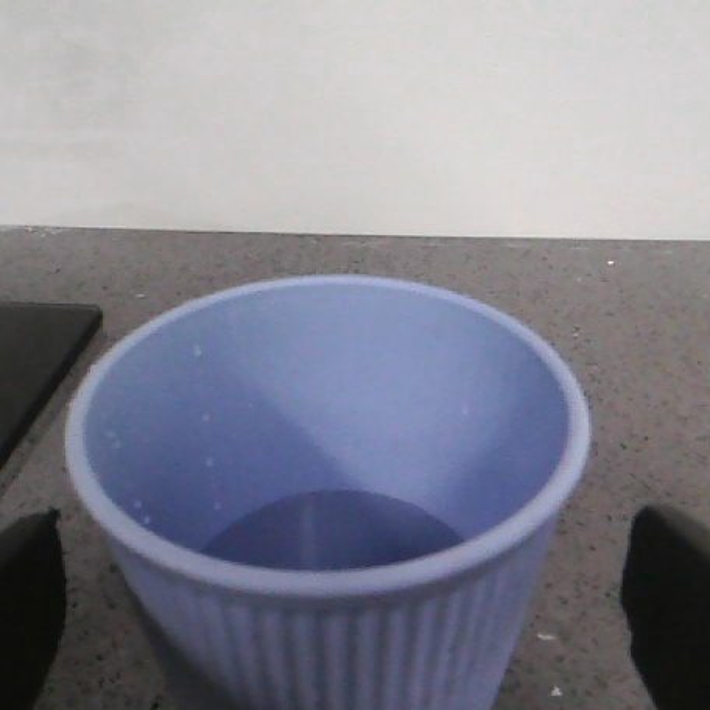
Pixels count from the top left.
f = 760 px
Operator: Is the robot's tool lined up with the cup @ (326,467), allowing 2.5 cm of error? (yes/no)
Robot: yes
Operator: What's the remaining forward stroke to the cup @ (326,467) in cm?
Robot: 5.0
